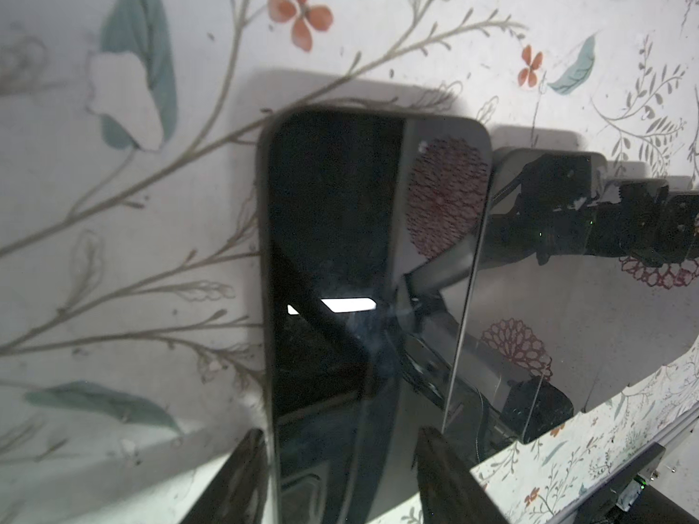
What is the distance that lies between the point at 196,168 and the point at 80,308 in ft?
0.122

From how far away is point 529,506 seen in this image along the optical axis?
25.2 centimetres

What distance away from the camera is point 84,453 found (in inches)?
2.99

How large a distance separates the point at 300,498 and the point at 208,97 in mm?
117

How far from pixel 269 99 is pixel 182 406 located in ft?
0.253

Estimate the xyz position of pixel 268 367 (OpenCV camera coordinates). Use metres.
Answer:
(-0.023, 0.028, 0.088)

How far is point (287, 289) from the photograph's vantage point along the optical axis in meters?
0.081

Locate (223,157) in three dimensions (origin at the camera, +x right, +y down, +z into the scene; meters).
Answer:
(-0.029, -0.022, 0.072)

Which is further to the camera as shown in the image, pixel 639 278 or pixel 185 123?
pixel 639 278

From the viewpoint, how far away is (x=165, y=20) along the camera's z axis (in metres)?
0.060

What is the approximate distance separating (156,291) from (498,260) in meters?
0.109

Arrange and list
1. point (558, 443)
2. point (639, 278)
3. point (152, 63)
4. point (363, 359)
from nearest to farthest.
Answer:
point (152, 63) < point (363, 359) < point (639, 278) < point (558, 443)

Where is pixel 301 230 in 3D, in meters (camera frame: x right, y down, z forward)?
(-0.012, -0.007, 0.078)

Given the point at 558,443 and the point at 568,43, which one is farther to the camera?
the point at 558,443

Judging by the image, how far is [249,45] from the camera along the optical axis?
0.068 metres

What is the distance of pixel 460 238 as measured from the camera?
0.103 meters

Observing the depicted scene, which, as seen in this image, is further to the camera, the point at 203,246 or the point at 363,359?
the point at 363,359

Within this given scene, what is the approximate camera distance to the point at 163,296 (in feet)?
0.243

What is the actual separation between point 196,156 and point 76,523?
93 mm

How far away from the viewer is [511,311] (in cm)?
13.4

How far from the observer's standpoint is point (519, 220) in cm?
11.6

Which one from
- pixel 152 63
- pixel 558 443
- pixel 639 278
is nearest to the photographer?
pixel 152 63

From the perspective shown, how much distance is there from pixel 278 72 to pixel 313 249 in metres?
0.039
